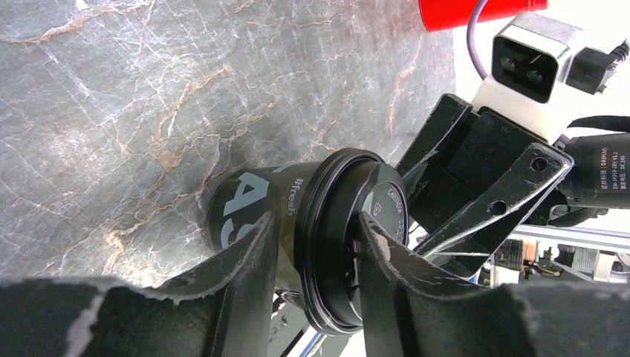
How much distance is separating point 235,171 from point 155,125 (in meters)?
0.059

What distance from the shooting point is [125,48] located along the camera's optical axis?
0.154m

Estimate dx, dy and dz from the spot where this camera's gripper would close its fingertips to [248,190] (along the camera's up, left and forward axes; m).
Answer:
(0.012, 0.037, 0.026)

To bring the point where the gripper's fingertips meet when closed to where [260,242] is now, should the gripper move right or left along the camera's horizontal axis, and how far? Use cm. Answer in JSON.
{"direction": "left", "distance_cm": 1.8}

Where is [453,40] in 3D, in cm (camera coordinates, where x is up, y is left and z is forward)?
(27.4, -26.3, 63.0)

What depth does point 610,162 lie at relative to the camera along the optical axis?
0.220 meters

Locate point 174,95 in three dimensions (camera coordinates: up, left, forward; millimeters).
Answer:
(46, 80, 176)

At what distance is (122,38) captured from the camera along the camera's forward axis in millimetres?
152

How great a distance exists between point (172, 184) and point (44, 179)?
0.056 m

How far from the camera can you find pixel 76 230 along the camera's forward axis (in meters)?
0.142

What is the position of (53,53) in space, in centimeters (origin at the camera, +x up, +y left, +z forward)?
(5.2, 11.0, 13.2)

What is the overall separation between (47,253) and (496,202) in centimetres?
22.8

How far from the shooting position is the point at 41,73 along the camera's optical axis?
0.129 meters

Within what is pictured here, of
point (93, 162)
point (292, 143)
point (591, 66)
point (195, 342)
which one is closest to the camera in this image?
point (195, 342)

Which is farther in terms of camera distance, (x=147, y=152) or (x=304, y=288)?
(x=147, y=152)

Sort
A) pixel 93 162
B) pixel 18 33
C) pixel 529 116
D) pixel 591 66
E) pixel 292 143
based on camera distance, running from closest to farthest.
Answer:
1. pixel 18 33
2. pixel 93 162
3. pixel 591 66
4. pixel 529 116
5. pixel 292 143

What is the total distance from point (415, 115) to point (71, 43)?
16.75 inches

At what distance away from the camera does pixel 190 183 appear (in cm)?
18.7

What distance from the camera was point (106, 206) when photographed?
0.152 meters

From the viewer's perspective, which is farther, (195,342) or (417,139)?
(417,139)

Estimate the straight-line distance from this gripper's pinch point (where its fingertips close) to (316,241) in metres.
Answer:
0.014

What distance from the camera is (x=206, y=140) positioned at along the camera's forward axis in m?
0.194

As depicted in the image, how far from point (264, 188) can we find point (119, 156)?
0.233 ft

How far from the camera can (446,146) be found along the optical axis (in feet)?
0.748

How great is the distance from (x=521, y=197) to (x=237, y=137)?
0.176 metres

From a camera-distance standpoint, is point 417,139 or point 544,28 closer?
point 544,28

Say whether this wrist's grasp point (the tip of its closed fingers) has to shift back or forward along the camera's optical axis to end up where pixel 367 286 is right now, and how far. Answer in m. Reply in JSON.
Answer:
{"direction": "back", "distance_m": 0.047}
